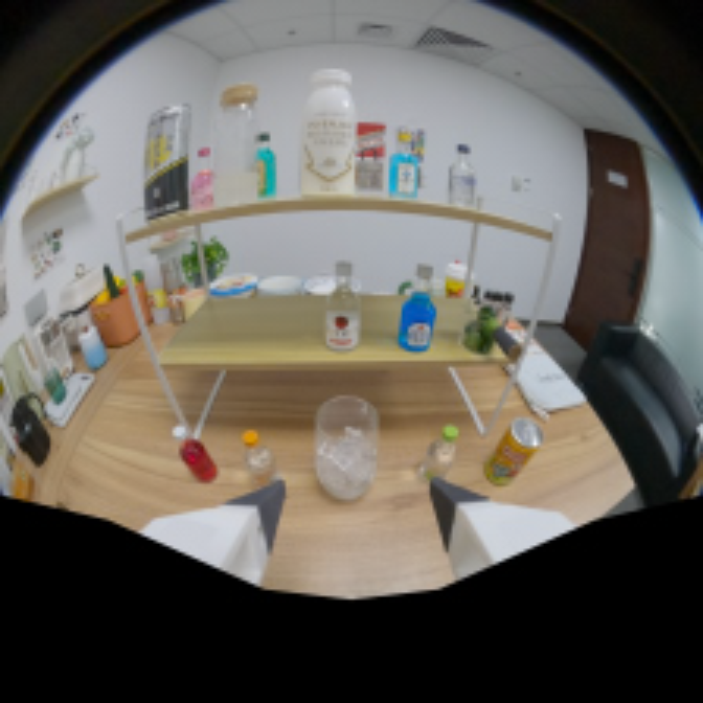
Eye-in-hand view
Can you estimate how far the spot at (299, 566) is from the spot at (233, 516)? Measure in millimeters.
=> Approximately 240 millimeters.
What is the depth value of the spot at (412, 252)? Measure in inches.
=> Approximately 78.8 inches.
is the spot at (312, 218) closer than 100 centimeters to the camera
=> No.
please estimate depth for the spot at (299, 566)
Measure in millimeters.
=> Approximately 235 millimeters.
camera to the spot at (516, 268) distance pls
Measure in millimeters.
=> Approximately 2086 millimeters.
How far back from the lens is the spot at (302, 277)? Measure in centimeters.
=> Approximately 206.4 centimeters.
